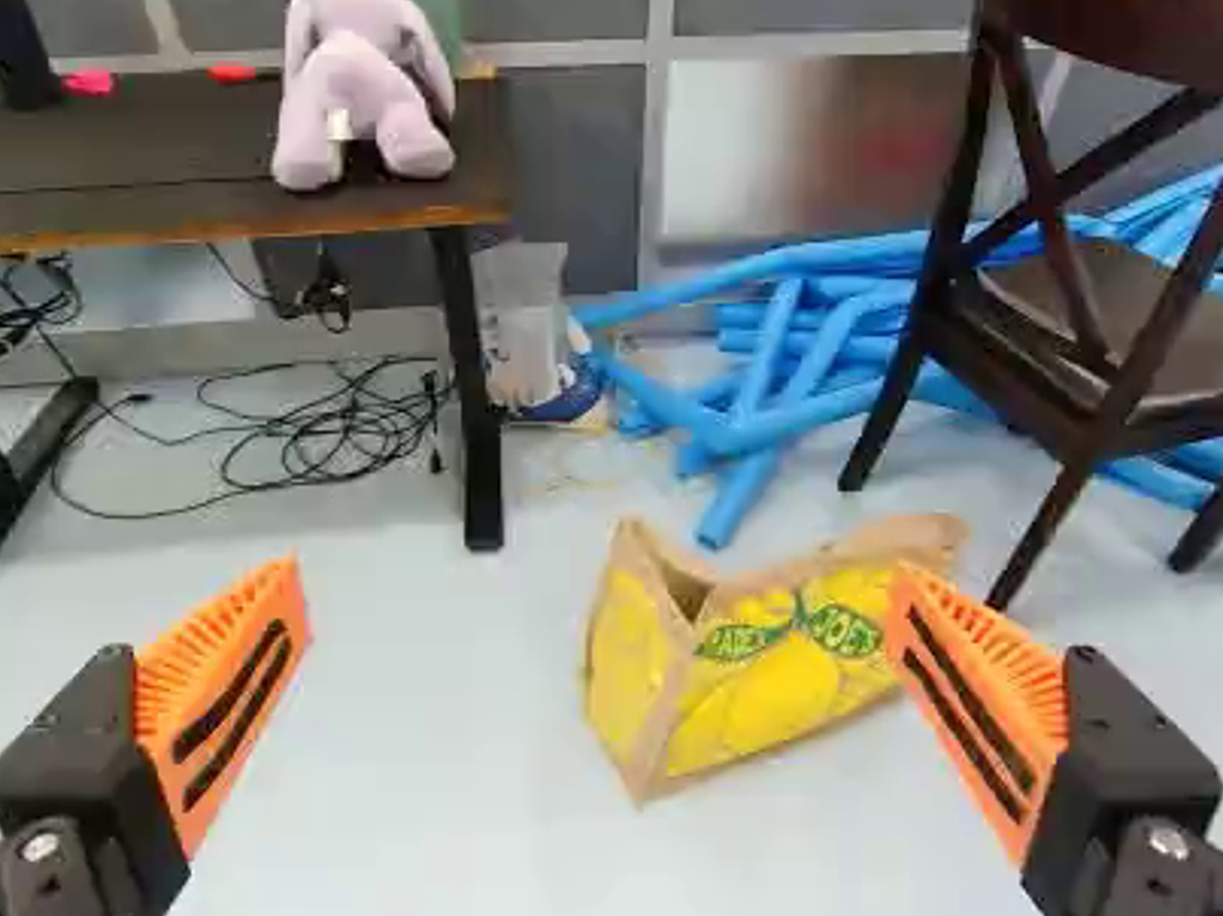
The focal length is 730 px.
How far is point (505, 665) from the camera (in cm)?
110.2
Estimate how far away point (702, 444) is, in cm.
131.7
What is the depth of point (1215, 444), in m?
1.275
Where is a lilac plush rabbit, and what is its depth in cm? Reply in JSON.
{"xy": [353, 83], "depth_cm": 82.6}
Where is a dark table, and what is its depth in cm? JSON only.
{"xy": [59, 174], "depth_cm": 91.1}
